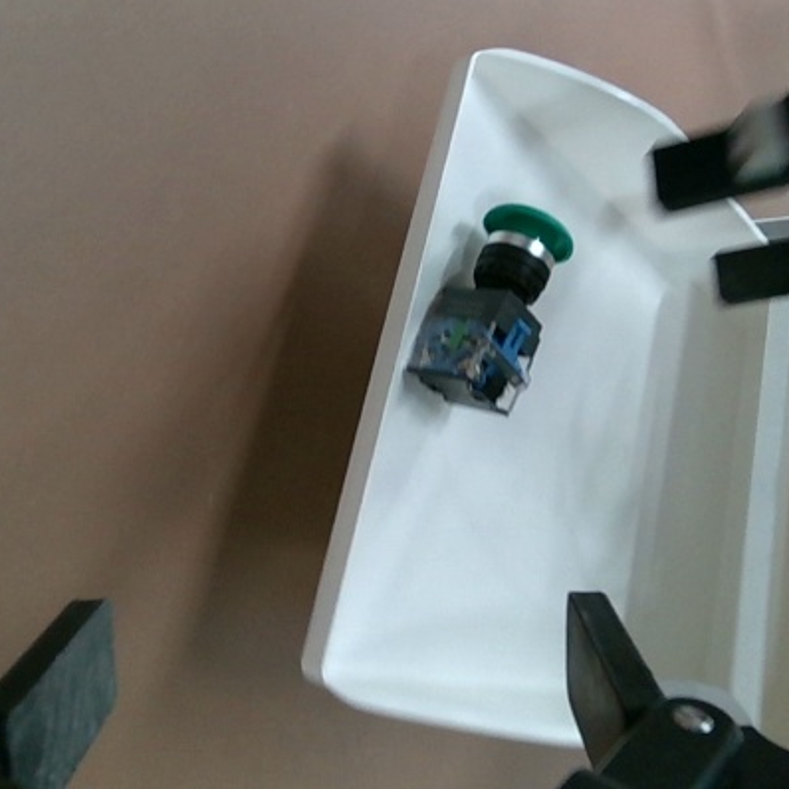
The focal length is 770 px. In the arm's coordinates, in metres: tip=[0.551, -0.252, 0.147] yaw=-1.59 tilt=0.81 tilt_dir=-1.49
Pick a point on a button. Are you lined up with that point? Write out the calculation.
Button: pixel (494, 314)
Going straight down, the gripper lands at: (42, 495)
Gap right in the picture: about 0.132 m
Gap up in the picture: about 0.063 m
Picture right, in the arm's axes = (cos(yaw), sin(yaw)) = (cos(-1.59), sin(-1.59)) = (-0.019, -1.000)
Picture up, in the arm's axes = (-sin(yaw), cos(yaw)) = (1.000, -0.019)
Move = gap right * picture right + gap up * picture up = 0.132 * (-0.019, -1.000) + 0.063 * (1.000, -0.019) = (0.060, -0.133) m
Target = tip + move = (0.551, -0.252) + (0.060, -0.133) = (0.611, -0.385) m
Distance to move = sqrt(0.060^2 + (-0.133)^2) = 0.146 m
Lined up (within 0.02 m)? 0.146 >= 0.02, so no
